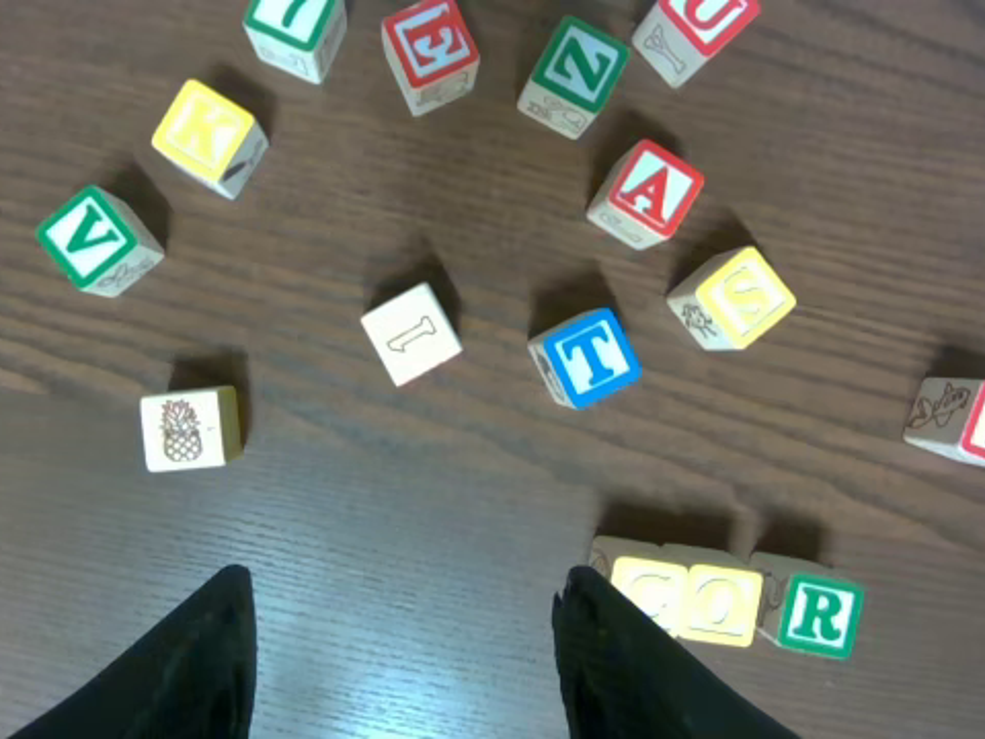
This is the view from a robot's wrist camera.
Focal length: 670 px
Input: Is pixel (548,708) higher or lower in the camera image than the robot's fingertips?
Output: In the camera image, pixel (548,708) appears lower than the robot's fingertips.
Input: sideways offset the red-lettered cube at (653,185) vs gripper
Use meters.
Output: Approximately 0.098 meters right.
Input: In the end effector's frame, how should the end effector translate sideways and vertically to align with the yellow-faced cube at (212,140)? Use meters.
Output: You'd move 0.071 meters left and 0.039 meters up.
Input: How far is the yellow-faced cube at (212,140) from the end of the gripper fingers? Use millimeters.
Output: Looks like 212 millimeters.
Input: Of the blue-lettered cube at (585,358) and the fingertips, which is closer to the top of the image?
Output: The blue-lettered cube at (585,358) is nearer the top of the image than the fingertips.
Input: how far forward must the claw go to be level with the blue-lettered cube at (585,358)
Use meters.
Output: Roughly 0.163 meters ahead of the tips.
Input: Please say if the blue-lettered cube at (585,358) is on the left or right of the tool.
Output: Pretty sure it's right.
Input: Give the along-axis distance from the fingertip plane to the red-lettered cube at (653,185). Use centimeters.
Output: 19.1 centimeters forward.
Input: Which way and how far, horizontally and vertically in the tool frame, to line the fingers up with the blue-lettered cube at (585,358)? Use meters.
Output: Go 0.072 meters right and 0.037 meters down.
